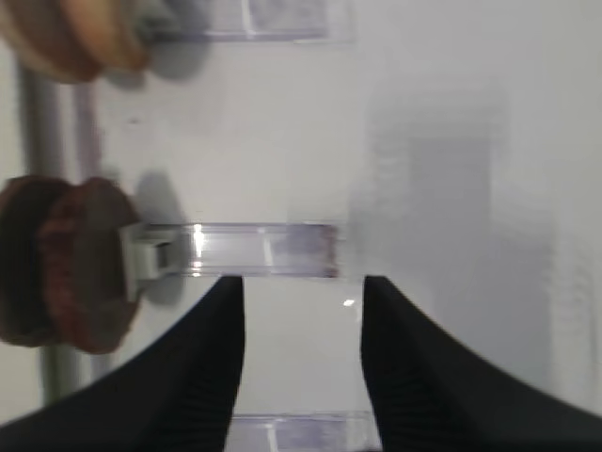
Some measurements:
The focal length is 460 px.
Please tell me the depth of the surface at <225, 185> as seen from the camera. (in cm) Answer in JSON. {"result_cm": 29.5}
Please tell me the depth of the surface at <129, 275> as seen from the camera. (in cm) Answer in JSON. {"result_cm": 25.3}
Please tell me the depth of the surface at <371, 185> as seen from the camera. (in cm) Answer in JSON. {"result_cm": 29.3}
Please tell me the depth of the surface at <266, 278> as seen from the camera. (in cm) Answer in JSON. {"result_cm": 29.9}
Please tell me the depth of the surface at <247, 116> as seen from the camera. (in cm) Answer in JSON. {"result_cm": 29.1}
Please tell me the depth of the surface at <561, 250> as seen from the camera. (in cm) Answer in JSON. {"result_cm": 29.3}
